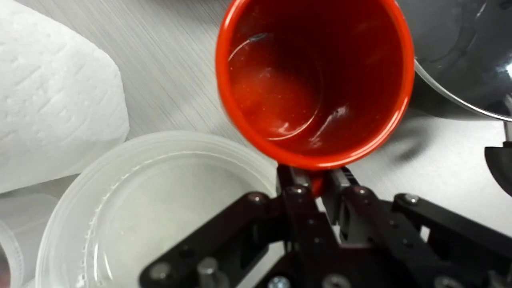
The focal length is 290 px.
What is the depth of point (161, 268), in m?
0.083
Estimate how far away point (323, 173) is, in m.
0.159
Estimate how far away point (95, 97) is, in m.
0.272
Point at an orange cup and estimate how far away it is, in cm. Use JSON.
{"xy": [315, 56], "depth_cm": 20.4}
